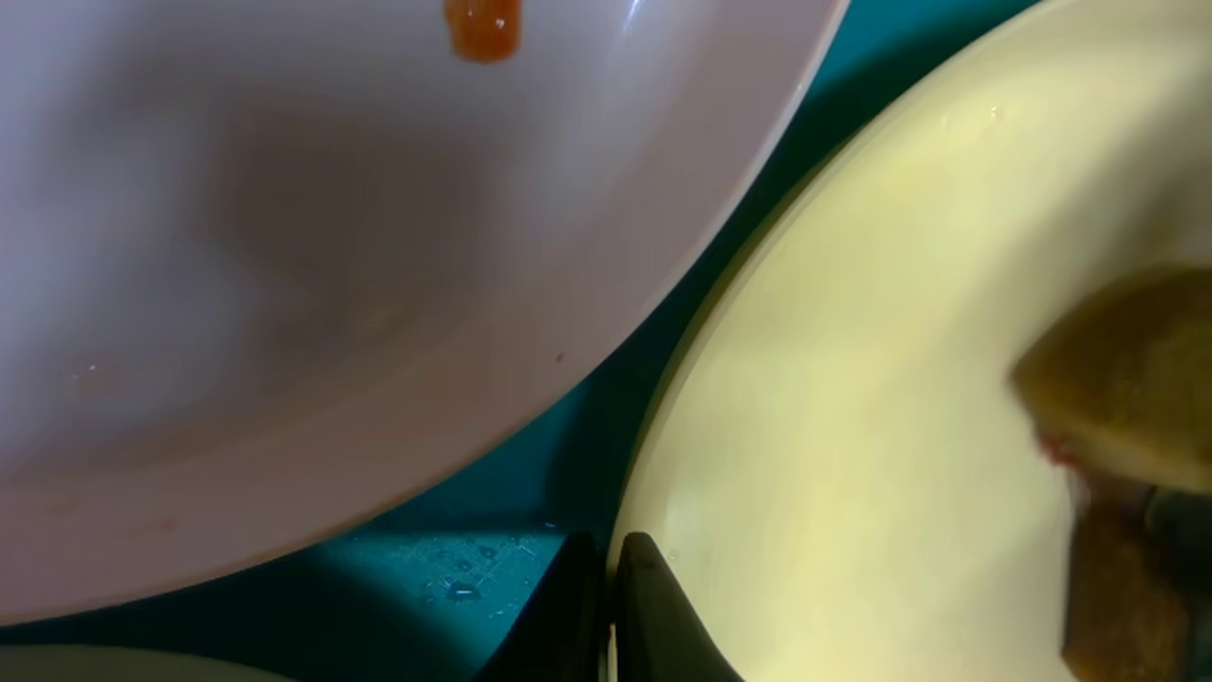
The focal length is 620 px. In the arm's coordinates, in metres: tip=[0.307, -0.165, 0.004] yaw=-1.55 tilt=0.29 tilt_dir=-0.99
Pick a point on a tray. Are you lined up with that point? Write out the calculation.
Tray: at (436, 567)
Going straight down, the gripper lands at: (589, 525)
Gap right in the image ≈ -0.026 m
Gap up in the image ≈ -0.004 m
Image right, in the arm's axes = (cos(yaw), sin(yaw)) = (cos(-1.55), sin(-1.55)) = (0.021, -1.000)
Image up, in the arm's axes = (-sin(yaw), cos(yaw)) = (1.000, 0.021)
Move = gap right × image right + gap up × image up = -0.026 × (0.021, -1.000) + (-0.004) × (1.000, 0.021) = (-0.005, 0.026) m
New position = tip + move = (0.307, -0.165) + (-0.005, 0.026) = (0.302, -0.139) m
Length of the move = √((-0.005)² + 0.026²) = 0.026 m
Lined up (within 0.02 m)? 0.026 ≥ 0.02, so no
